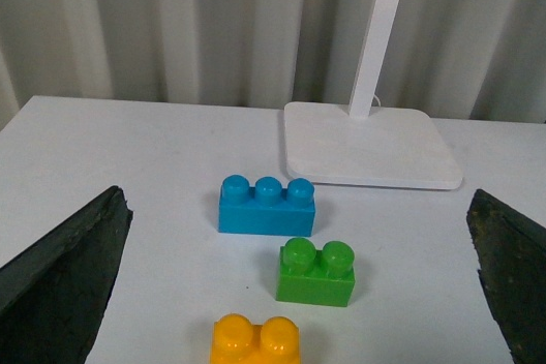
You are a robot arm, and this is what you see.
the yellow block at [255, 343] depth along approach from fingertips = 9.3 centimetres.
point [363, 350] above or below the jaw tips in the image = Below.
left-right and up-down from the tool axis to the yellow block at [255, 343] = Left: 0.9 centimetres, then down: 20.9 centimetres.
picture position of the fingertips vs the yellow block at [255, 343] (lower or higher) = Higher.
